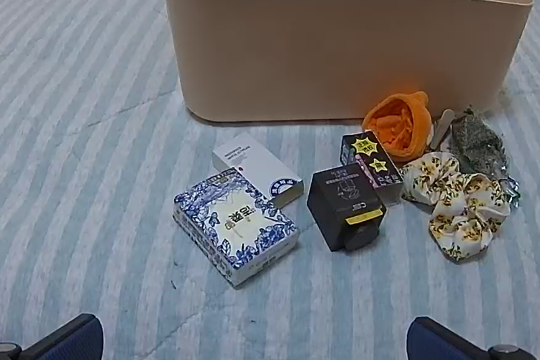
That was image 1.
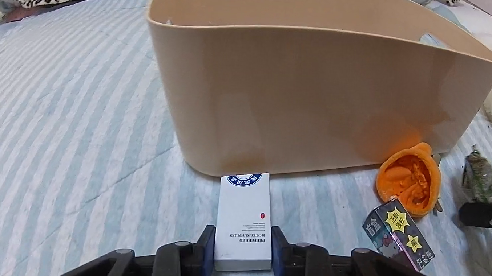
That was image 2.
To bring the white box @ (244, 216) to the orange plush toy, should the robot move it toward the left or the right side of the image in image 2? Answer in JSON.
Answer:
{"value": "right"}
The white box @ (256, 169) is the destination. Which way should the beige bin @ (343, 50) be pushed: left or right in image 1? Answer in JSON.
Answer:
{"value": "left"}
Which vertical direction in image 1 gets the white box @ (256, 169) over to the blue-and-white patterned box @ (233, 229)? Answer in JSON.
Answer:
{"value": "down"}
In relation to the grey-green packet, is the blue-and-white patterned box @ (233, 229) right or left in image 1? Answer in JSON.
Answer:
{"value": "left"}
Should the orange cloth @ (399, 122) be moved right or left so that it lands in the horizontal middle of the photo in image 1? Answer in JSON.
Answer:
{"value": "left"}
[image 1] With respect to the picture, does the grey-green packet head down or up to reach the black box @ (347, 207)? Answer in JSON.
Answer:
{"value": "down"}
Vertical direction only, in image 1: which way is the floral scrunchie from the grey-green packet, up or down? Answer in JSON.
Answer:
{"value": "down"}
